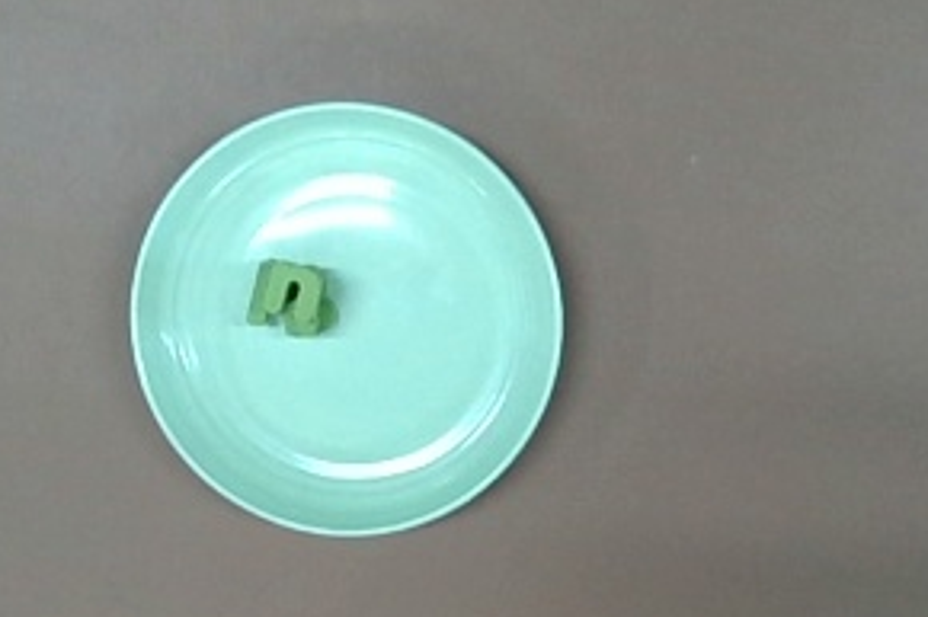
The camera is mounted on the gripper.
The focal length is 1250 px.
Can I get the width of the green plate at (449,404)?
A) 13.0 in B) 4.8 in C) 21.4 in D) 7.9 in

D

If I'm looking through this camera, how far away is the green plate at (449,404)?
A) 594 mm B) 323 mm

A

